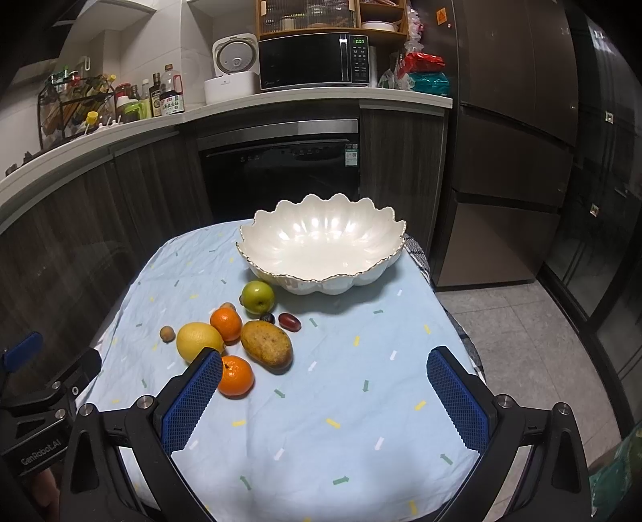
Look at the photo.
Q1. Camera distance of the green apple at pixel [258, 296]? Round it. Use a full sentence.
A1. The distance from the camera to the green apple at pixel [258, 296] comes out to 33 cm.

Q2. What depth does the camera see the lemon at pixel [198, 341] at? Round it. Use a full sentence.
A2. The lemon at pixel [198, 341] lies at roughly 26 cm from the camera.

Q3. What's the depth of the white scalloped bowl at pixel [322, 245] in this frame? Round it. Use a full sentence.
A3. From the viewpoint of this photo, the white scalloped bowl at pixel [322, 245] is 48 cm away.

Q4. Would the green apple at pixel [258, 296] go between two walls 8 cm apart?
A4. Yes

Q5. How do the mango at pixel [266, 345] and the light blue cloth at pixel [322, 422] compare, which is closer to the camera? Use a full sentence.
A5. Checking the mango at pixel [266, 345] against the light blue cloth at pixel [322, 422], the one with less depth is the light blue cloth.

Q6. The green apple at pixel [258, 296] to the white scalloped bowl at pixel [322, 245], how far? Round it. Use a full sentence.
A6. The 3D distance between the green apple at pixel [258, 296] and the white scalloped bowl at pixel [322, 245] comes to 19 cm.

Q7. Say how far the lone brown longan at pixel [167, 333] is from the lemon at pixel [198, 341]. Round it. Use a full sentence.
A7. The distance separating the lone brown longan at pixel [167, 333] and the lemon at pixel [198, 341] is roughly 9 cm.

